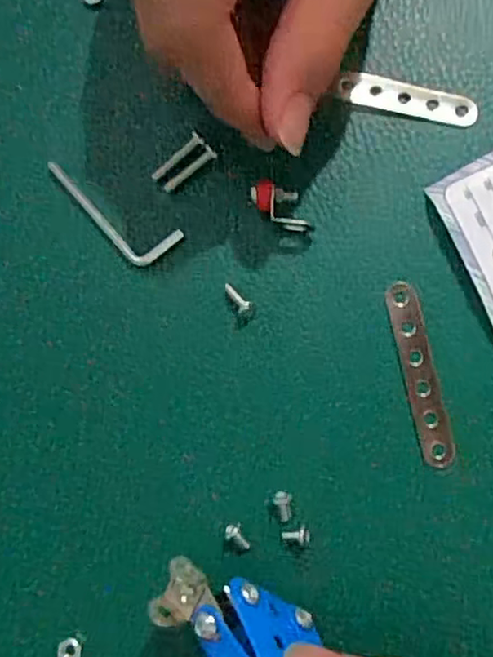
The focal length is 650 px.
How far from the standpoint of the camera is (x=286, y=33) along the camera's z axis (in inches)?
6.86

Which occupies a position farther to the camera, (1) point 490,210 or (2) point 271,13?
(1) point 490,210

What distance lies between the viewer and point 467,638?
203mm

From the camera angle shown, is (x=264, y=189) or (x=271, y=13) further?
(x=264, y=189)

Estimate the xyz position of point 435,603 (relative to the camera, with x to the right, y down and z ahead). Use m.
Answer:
(0.062, 0.089, 0.208)

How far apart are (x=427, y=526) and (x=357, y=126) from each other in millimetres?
138

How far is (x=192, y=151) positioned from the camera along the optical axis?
0.218 meters

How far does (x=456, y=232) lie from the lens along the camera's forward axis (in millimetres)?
209

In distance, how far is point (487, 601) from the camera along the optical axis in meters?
0.203

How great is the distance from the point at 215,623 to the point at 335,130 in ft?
0.520

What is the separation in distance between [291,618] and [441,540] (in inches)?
2.38

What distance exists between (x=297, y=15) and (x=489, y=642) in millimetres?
194

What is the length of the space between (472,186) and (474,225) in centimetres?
1.4

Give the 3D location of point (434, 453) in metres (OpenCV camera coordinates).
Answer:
(0.060, 0.040, 0.203)

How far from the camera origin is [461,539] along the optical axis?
21.0 cm

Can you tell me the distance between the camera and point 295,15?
6.78 inches

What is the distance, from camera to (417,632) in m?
0.206

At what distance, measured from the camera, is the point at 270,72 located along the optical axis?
179 millimetres

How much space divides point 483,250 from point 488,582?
0.107m

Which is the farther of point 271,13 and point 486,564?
point 486,564

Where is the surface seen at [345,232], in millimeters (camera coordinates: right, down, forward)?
(33, -32, 215)
